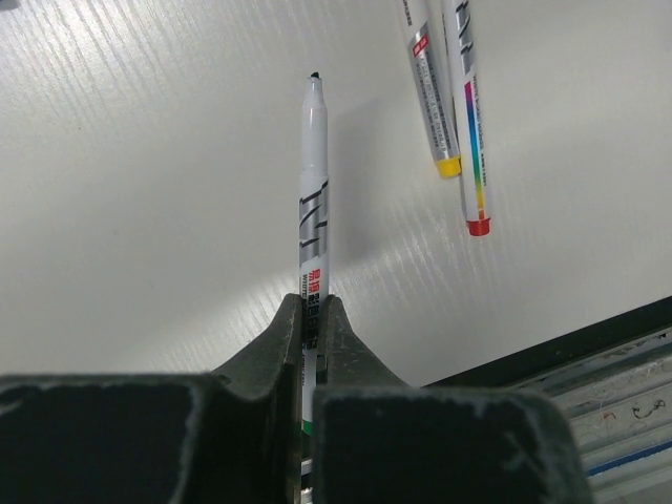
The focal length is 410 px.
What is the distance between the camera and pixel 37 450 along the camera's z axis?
3.1 centimetres

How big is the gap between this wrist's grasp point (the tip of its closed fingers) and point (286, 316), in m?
0.035

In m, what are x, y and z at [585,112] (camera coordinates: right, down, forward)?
(0.108, -0.061, 0.175)

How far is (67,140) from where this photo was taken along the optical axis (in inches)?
6.23

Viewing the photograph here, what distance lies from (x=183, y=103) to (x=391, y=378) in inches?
5.29

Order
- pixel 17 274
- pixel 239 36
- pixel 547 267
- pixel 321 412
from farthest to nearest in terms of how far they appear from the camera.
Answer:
pixel 547 267 → pixel 17 274 → pixel 239 36 → pixel 321 412

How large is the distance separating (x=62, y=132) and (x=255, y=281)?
3.77 inches

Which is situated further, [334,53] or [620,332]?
[620,332]

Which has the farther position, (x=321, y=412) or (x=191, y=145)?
(x=191, y=145)

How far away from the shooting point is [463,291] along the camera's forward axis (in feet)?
0.645

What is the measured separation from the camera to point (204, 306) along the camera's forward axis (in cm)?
18.6

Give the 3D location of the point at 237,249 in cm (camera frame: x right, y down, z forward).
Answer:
(-4.2, -0.2, 17.9)

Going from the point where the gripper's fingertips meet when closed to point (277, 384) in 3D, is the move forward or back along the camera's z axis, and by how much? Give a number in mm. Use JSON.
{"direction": "back", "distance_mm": 78}

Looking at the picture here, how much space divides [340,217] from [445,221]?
0.155ft

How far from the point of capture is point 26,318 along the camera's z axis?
0.180 meters

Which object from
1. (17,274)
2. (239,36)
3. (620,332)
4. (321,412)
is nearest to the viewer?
(321,412)

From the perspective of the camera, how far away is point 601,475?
9.53 inches

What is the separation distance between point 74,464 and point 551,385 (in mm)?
245

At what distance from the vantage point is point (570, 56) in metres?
0.167

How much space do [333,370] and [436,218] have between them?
0.118m

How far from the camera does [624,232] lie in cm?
19.5

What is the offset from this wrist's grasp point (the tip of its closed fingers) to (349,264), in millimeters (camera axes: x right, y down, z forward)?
(5, -15, 37)

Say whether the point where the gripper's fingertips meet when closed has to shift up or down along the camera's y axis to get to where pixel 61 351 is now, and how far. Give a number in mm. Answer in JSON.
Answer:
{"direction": "down", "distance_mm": 25}

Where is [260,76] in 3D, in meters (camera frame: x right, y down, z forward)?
(-0.028, -0.069, 0.158)

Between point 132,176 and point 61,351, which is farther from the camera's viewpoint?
point 61,351

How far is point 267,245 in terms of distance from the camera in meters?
0.180

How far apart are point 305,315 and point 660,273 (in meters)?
0.191
